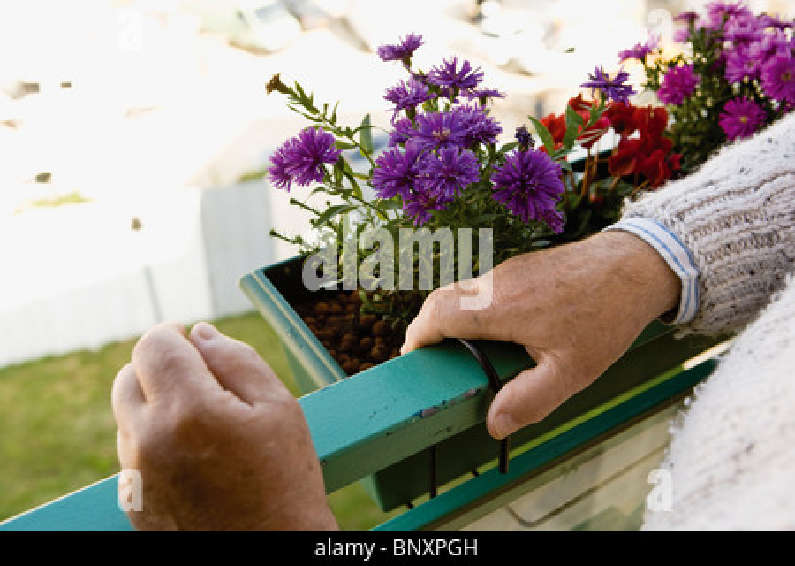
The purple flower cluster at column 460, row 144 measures 13.1 centimeters across.
